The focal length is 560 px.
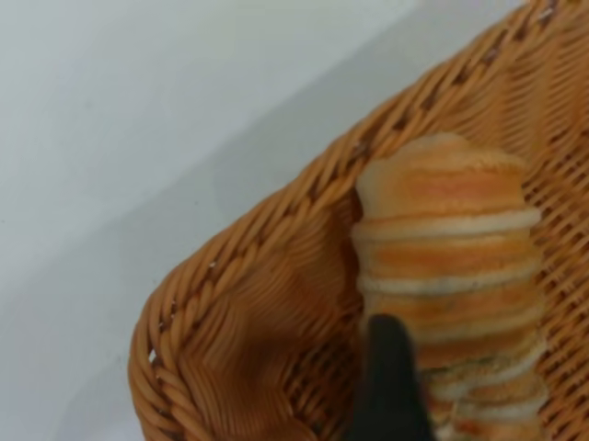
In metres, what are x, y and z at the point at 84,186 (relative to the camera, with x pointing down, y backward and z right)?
(-0.021, -0.281, -0.107)

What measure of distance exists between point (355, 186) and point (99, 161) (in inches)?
6.15

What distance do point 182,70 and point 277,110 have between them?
0.183 feet

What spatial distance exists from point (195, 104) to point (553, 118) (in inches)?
6.78

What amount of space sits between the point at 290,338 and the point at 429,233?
85 millimetres

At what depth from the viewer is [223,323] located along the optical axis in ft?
0.619

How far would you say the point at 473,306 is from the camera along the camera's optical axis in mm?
173

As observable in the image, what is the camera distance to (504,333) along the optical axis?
0.174 metres

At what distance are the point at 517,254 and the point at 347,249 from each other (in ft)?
0.198

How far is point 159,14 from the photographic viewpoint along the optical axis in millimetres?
310

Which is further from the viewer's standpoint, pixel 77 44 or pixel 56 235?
pixel 77 44

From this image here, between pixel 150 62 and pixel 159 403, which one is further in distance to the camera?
pixel 150 62

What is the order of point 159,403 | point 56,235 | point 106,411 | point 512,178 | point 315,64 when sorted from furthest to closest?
point 315,64 → point 56,235 → point 106,411 → point 512,178 → point 159,403

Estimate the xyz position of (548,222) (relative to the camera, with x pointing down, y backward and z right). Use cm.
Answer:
(-0.2, -26.1, 11.4)

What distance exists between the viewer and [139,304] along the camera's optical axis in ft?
0.864

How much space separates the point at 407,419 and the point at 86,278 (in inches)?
8.47

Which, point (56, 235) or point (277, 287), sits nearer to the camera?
point (277, 287)

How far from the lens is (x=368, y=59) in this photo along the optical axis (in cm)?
30.1

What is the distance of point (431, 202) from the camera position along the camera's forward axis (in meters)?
0.176

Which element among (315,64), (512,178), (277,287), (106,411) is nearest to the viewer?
(512,178)

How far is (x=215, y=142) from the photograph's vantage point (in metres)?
0.287

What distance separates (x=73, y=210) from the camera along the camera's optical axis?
0.277 meters

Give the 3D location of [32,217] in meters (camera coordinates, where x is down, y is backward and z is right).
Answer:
(-0.005, -0.276, -0.130)
